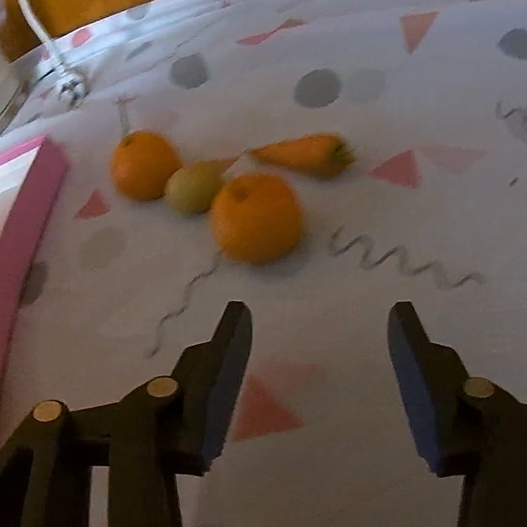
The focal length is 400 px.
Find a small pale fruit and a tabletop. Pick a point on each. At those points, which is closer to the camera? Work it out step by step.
Small pale fruit: at (194, 189), depth ≈ 18.7 cm
Tabletop: at (520, 245), depth ≈ 14.9 cm
Comparison: 14.9 < 18.7
Closer to the camera: tabletop
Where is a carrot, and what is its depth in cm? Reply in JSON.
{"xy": [304, 154], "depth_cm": 18.8}
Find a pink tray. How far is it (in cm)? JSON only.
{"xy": [6, 271], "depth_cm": 17.2}
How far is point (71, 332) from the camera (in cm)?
16.2
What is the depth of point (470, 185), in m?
0.173
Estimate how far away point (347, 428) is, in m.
0.121
